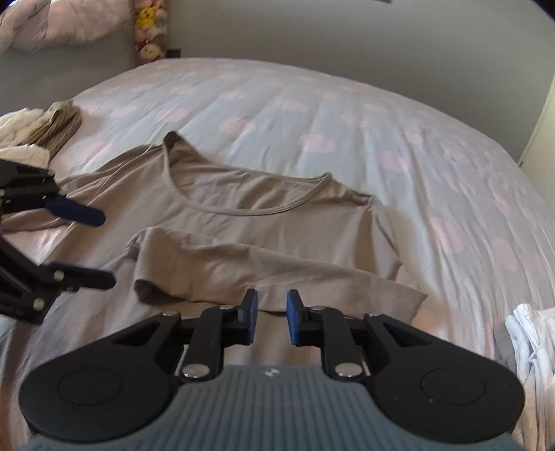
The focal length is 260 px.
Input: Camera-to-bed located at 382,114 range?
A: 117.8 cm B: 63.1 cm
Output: B
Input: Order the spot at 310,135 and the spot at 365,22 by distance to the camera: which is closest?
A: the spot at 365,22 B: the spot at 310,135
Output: B
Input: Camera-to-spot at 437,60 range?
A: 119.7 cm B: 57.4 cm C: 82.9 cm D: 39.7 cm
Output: A
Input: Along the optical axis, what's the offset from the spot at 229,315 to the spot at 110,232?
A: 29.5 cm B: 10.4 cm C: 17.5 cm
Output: C
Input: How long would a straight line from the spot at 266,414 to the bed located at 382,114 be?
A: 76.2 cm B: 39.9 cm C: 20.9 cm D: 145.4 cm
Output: A
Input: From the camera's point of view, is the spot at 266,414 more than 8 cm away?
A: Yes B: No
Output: B
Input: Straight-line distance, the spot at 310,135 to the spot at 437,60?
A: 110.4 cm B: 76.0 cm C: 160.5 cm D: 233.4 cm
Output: C
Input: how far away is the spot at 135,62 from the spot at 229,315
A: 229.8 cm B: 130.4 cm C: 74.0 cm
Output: A
